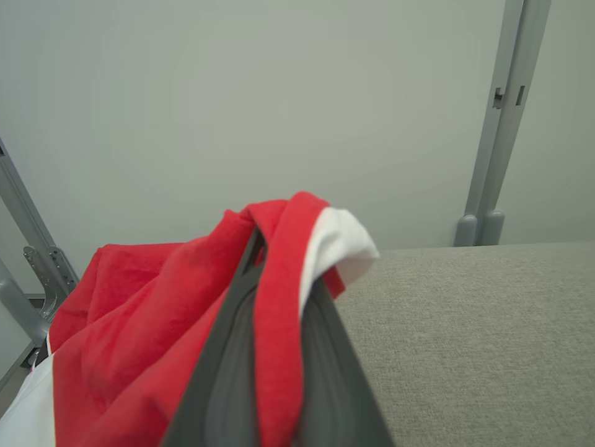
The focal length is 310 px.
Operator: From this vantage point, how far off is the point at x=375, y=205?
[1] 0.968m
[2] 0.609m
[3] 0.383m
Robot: 2
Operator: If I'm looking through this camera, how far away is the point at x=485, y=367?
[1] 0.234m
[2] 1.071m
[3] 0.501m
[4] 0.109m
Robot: 1
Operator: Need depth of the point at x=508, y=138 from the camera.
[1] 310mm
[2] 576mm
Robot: 2
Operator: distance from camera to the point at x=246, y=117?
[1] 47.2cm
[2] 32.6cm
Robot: 1
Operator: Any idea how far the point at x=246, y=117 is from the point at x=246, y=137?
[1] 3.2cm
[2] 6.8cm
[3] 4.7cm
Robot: 1
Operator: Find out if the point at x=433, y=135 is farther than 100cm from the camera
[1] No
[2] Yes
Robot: 1
